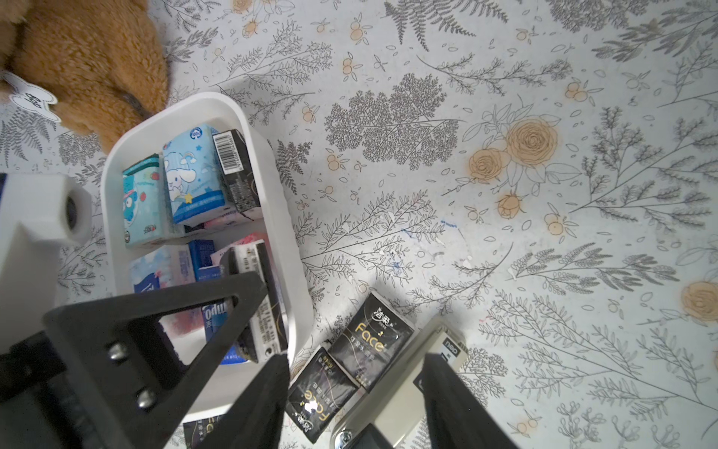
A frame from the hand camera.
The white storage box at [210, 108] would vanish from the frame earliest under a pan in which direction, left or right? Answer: right
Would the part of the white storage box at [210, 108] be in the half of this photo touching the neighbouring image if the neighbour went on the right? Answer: no
